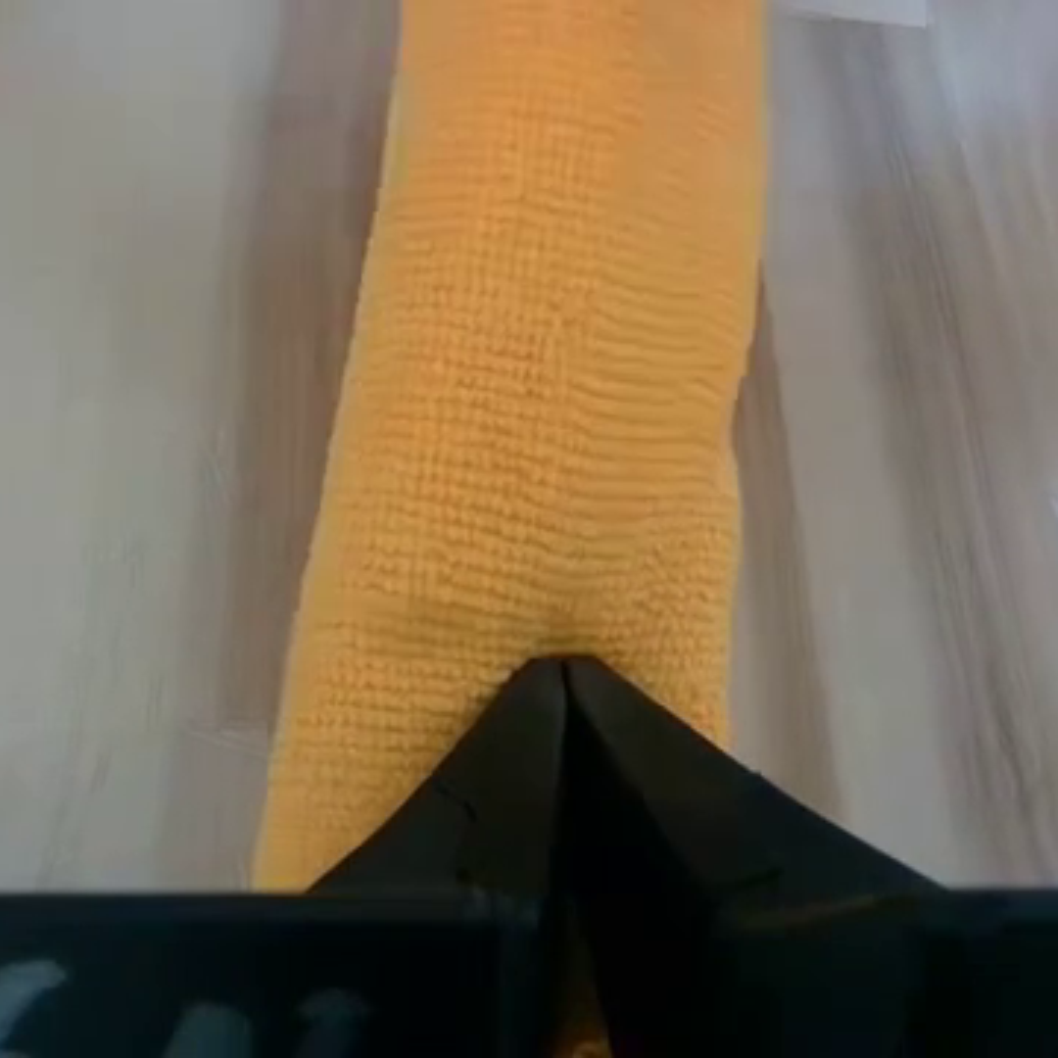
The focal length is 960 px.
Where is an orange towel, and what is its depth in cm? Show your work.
Location: (524, 533)
Opposite edges: (336, 429), (732, 461)
Size in the image = √((732 - 336)² + (461 - 429)²) = 397 px
Physical size ≈ 4.9 cm
Distance = focal length · physical size / size in the image = 960 · 4.9 / 397 = 11.8 cm
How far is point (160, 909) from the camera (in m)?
0.035
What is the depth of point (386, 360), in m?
0.114
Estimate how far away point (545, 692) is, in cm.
9.5
